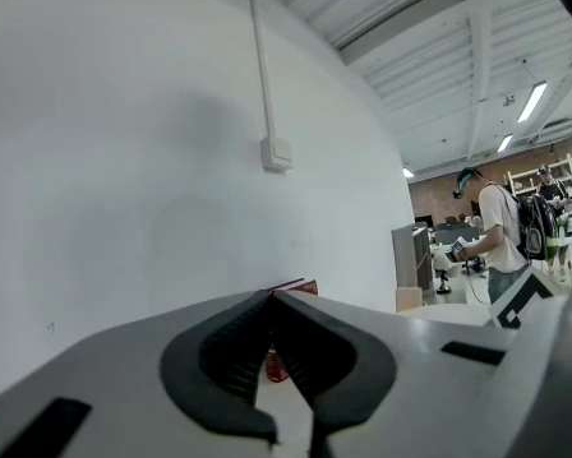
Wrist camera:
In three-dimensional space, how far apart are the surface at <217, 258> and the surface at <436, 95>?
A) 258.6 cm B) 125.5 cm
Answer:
A
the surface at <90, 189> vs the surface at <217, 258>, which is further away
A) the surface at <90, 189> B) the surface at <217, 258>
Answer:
B
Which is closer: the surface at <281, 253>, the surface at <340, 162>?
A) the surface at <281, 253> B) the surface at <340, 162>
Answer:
A
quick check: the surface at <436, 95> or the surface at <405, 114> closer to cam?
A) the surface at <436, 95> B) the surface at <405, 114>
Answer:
A
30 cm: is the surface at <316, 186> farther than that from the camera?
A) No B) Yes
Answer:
B
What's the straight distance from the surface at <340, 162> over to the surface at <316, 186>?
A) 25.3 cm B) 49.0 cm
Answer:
A
